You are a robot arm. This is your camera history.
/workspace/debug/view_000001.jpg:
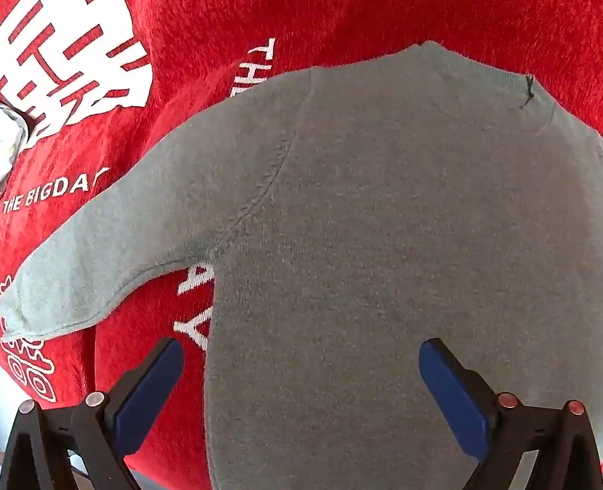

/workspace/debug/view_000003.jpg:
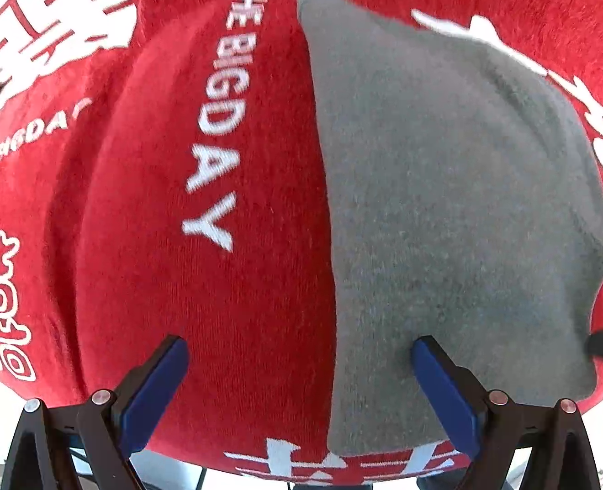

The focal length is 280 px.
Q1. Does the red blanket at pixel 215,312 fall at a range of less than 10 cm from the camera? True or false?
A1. False

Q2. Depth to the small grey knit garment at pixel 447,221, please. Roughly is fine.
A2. Around 11 cm

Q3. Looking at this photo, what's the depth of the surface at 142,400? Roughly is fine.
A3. Around 7 cm

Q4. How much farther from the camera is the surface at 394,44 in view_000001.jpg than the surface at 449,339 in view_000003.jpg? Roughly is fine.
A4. 11 cm

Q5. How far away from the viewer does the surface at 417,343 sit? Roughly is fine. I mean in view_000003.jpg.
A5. Around 10 cm

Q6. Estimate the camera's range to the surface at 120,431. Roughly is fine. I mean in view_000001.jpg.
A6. Around 6 cm

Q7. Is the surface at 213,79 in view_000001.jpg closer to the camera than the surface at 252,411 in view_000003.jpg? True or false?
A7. False

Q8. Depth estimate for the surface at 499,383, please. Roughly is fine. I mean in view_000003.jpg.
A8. Around 10 cm

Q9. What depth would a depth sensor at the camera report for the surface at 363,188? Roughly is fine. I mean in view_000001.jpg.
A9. Around 18 cm

